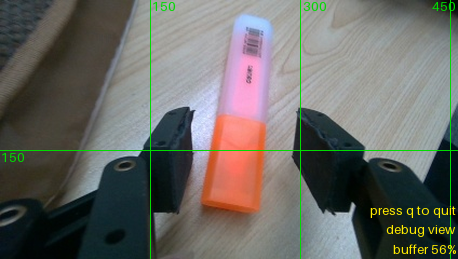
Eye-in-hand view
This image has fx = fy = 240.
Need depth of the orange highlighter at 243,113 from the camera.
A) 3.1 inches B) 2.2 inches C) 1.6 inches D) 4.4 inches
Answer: D) 4.4 inches
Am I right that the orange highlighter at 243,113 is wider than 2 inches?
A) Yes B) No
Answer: B) No
